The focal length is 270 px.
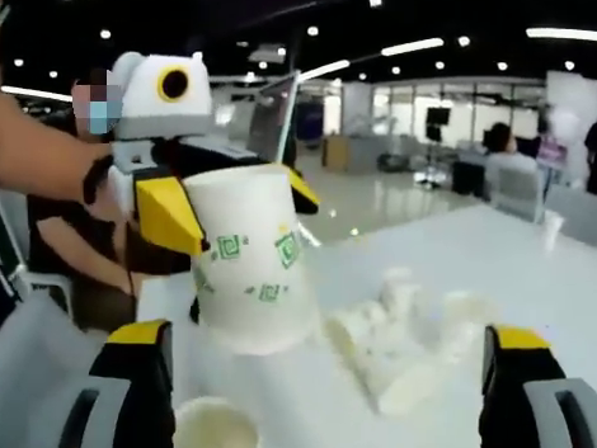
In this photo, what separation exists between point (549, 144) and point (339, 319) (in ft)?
9.78

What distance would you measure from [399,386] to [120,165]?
0.982 feet

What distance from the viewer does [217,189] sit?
0.10 metres

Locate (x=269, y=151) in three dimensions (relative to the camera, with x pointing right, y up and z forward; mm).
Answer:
(-62, 151, 549)

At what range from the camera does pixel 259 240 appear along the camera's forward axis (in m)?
0.10

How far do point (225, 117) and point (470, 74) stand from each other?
5.33 m

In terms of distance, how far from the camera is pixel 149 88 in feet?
0.50

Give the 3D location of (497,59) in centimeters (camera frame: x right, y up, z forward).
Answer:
(352.0, 296.8, 315.5)

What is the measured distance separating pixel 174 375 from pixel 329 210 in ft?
10.47

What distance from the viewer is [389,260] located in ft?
1.85

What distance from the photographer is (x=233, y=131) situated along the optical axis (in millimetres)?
5452

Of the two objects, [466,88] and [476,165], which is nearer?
[476,165]

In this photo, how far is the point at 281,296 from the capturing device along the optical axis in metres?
0.11

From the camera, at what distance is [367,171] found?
17.110 ft

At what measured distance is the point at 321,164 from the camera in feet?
18.23

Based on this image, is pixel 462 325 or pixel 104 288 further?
pixel 104 288

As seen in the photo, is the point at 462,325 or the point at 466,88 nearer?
the point at 462,325

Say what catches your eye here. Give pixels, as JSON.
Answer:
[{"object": "upright paper cup", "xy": [217, 443]}]
